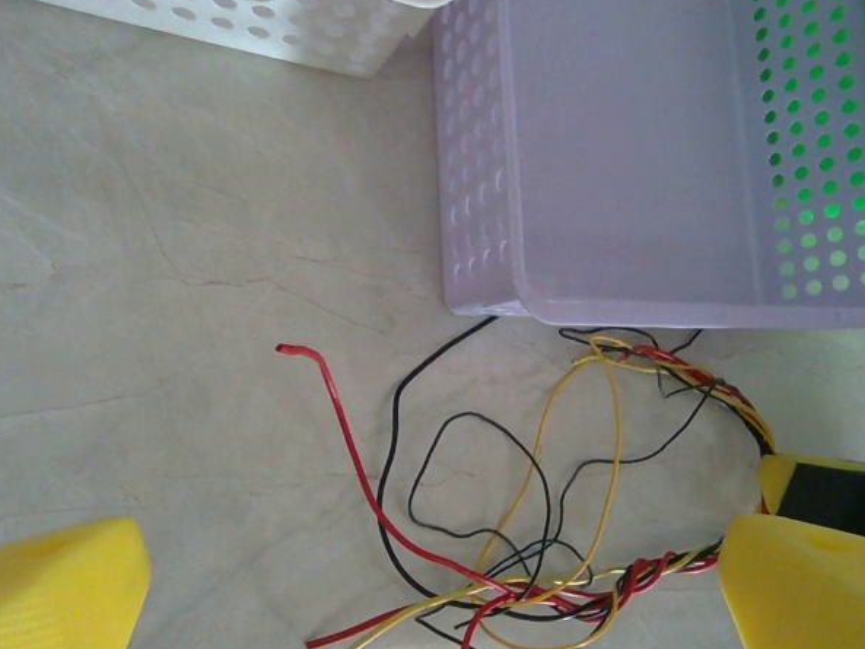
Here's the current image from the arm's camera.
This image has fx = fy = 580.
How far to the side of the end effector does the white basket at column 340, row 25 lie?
Estimate: 36 millimetres to the left.
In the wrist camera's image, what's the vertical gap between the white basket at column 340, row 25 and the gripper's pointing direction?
I'd say 82 millimetres up.
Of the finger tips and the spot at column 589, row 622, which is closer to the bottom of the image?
The spot at column 589, row 622 is closer to the bottom edge than the finger tips.
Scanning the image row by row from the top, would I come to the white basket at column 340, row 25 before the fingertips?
Yes.
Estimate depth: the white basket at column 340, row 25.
Somewhere near 231 millimetres.
